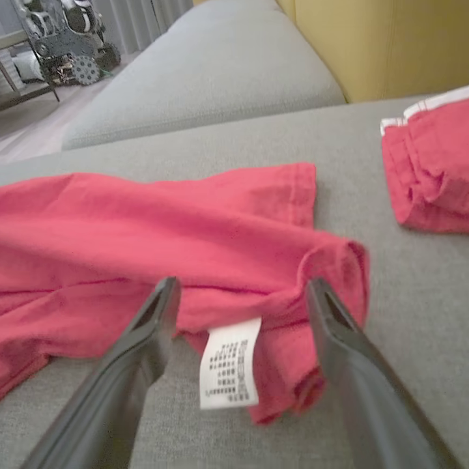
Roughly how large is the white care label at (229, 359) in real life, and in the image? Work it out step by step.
Physical size ≈ 2.9 cm
Edges: (228, 407), (231, 325)
Size in the image = sqrt((231 - 228)^2 + (407 - 325)^2) = 82 px
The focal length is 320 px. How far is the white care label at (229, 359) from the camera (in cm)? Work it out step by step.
Distance from the camera = focal length * physical size / size in the image = 320 * 2.9 / 82 = 11.3 cm
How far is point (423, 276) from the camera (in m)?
0.175
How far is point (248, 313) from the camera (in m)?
0.120
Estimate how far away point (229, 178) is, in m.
0.234
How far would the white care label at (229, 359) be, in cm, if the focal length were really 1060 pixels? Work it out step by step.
Distance from the camera = focal length * physical size / size in the image = 1060 * 2.9 / 82 = 37.5 cm
